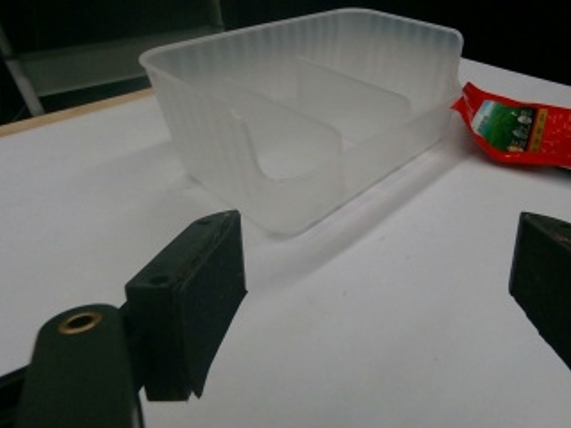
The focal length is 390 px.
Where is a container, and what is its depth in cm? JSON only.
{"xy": [307, 98], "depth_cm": 36.5}
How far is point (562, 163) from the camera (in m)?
0.322
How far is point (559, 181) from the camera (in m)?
0.328
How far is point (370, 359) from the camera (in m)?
0.196
